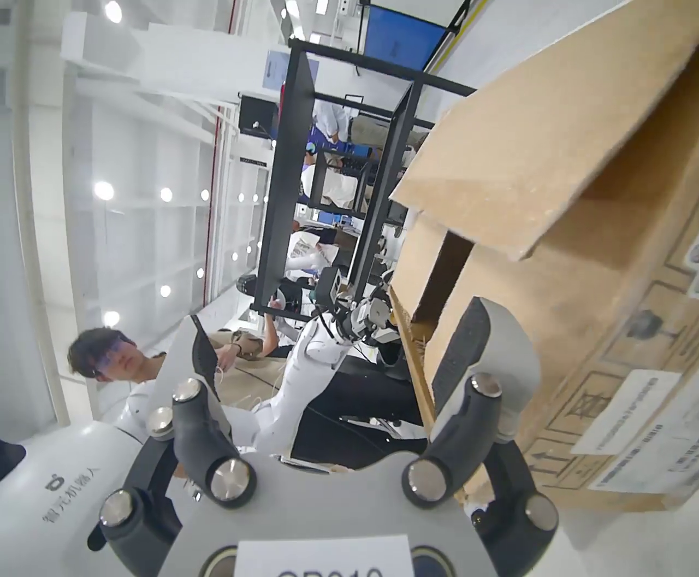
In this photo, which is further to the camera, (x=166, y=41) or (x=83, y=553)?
(x=166, y=41)

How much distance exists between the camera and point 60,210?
2.749 meters

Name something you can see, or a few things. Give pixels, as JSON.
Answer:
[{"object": "white label", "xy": [627, 414]}]

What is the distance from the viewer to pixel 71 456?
0.320 metres

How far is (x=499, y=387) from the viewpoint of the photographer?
72mm

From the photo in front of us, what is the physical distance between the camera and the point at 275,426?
655 millimetres

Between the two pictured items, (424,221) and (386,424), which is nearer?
(424,221)

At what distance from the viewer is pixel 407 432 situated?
961 mm

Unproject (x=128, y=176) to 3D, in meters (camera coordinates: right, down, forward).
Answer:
(-2.988, -1.639, 3.502)

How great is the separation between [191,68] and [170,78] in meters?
0.293

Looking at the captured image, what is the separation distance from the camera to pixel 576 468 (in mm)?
123

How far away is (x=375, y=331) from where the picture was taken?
1.471 feet

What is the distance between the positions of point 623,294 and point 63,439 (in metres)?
0.592

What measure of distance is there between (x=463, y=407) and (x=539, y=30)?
2.290 m

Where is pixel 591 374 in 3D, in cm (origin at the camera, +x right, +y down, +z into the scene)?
(9.9, 3.2, 9.8)

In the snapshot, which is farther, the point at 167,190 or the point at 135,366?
the point at 167,190

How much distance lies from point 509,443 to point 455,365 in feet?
0.092

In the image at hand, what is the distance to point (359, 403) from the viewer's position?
2.890 ft
